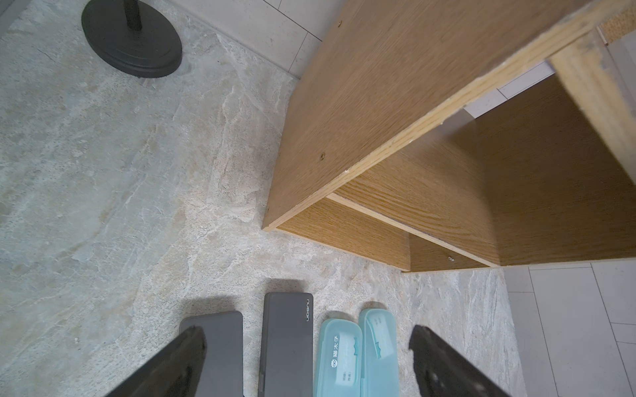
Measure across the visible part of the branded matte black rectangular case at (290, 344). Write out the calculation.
Actual span ≈ 7.0 cm
Edges: (261, 344), (312, 344)
Span in the image = 312 - 261 = 51 px
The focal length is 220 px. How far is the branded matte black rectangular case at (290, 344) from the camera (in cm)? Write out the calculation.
Distance from the camera = focal length * actual span / span in the image = 220 * 7.0 / 51 = 30.2 cm
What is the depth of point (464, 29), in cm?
11.0
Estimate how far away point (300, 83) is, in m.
0.39
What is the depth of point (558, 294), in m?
0.59
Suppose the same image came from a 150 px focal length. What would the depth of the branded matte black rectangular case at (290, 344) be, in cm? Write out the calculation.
Distance from the camera = focal length * actual span / span in the image = 150 * 7.0 / 51 = 20.6 cm
